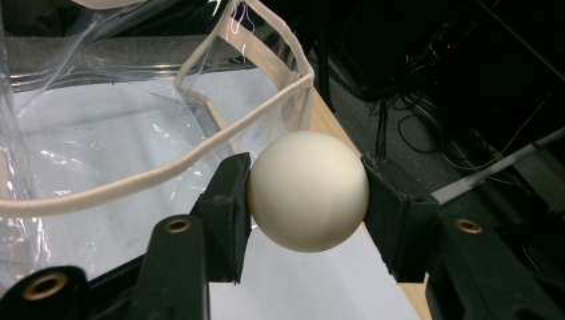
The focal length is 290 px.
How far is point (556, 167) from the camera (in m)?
1.149
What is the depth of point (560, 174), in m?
1.143
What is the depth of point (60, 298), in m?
0.051
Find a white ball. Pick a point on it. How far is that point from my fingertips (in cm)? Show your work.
Where the fingertips would meet: pixel (304, 176), depth ≈ 11.2 cm
White ball: pixel (308, 183), depth ≈ 8.2 cm
Ahead = object depth − fingertip depth = 8.2 − 11.2 = -3.0 cm
Right of the fingertips ≈ -0.1 cm
Down from the fingertips ≈ 0.0 cm
Straight-line distance = √(ahead² + right² + down²) = √((-3.0)² + (-0.1)² + 0.0²) = 3.0 cm
